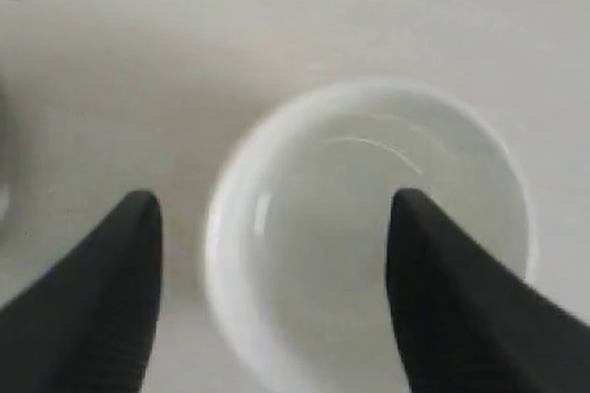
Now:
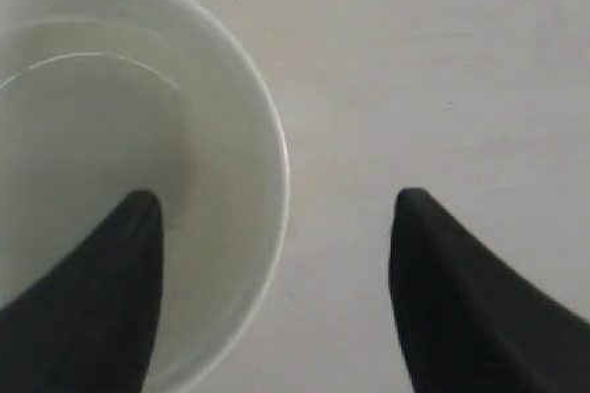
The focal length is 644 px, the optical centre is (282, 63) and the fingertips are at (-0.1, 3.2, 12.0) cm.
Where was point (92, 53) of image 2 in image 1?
[361, 136]
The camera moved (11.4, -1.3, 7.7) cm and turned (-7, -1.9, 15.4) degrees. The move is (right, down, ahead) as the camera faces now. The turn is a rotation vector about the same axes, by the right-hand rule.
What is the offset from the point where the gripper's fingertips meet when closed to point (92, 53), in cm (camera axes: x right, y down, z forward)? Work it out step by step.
Match in image 1: (361, 136)
Lens distortion: small
Corrected for the turn = (361, 136) rotated by (7, 1.9, -15.4) degrees = (388, 32)
Parallax in x = 388 - 92 = 296 px
Pixels from centre = 388 - 282 = 106 px
Depth = (focal length × move right - pixels from centre × move ahead) / parallax = (644 × 11.4 - 106 × 7.7) / 296 = (7341.6 - 816.2) / 296 = 6525.4 / 296 = 22.0 cm
Right of the camera = (x - centre x) × depth / focal length = (92 - 282) × 22.0 / 644 = -6.5 cm
Down from the camera = (y - centre y) × depth / focal length = (53 - 63) × 22.0 / 644 = -0.3 cm
Offset = (right, down, depth) - fingertips = (-6.5, -0.3, 22.0) - (-0.1, 3.2, 12.0) = (-6.4, -3.5, 10.0) cm
If I closed now, would that point be between the fingertips? no
